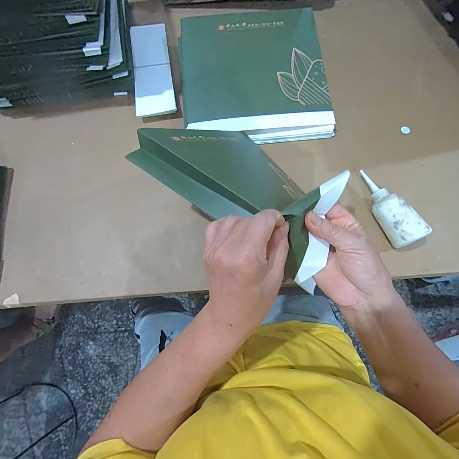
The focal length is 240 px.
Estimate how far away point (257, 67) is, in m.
0.53
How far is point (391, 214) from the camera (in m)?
0.43
